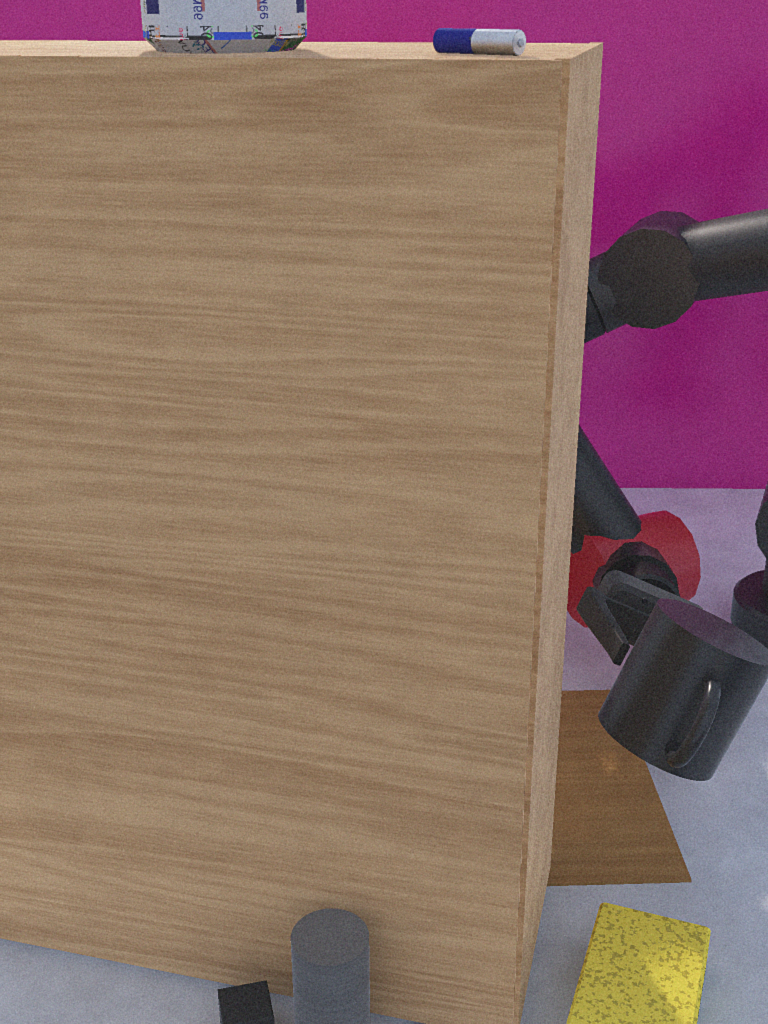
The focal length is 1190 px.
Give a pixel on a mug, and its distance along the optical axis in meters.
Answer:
(685, 690), 0.755 meters

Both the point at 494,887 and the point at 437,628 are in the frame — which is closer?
the point at 437,628

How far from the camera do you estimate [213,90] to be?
52.2 centimetres

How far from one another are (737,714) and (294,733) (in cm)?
29.9

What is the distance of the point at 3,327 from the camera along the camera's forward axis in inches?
23.47

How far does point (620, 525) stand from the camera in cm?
101.8

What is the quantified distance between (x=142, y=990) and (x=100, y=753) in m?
0.165

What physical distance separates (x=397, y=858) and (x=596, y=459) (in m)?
0.460

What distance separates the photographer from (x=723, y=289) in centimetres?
111.0

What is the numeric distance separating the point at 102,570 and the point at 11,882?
0.814 feet

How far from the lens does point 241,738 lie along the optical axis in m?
0.662

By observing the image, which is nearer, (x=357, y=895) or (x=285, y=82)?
(x=285, y=82)

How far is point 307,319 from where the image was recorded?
0.553 m

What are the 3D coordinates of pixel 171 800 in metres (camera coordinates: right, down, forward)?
(-0.124, 0.168, 0.693)

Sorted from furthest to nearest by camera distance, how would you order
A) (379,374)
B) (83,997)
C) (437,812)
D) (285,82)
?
(83,997), (437,812), (379,374), (285,82)

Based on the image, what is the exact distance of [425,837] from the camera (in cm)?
65.6

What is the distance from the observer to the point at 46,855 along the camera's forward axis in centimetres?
73.7

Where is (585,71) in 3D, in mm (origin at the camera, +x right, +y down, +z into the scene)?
(92, -202, 546)
